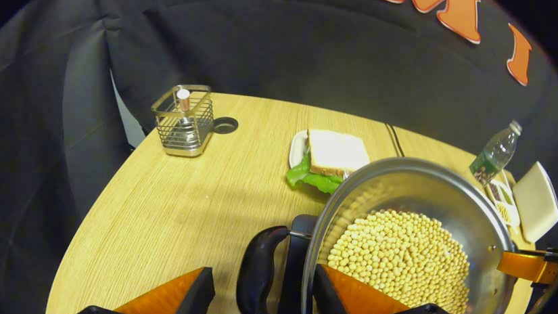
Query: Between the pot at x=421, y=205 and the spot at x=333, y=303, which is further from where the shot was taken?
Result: The pot at x=421, y=205.
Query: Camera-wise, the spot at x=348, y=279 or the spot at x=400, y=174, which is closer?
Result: The spot at x=348, y=279.
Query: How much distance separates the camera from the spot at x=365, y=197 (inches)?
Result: About 7.5 inches.
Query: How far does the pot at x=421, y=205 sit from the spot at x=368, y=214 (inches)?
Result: About 3.0 inches.
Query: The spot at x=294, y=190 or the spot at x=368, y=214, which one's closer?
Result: The spot at x=368, y=214.
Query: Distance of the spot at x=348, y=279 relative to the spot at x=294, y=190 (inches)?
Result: About 8.0 inches.
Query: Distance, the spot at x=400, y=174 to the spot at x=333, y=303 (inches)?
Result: About 6.1 inches.
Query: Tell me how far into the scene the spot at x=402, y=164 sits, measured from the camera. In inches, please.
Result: About 7.4 inches.
